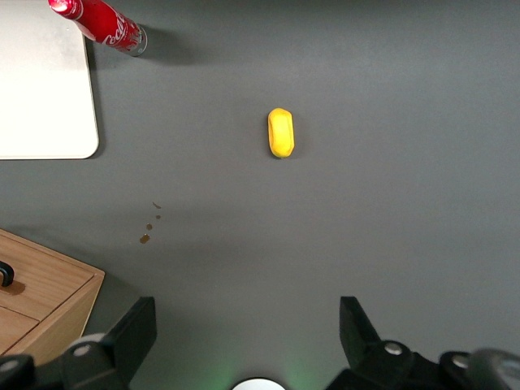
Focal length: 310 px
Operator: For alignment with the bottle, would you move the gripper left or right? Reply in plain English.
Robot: Looks like left.
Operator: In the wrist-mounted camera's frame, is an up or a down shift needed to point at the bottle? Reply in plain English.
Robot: The answer is up.
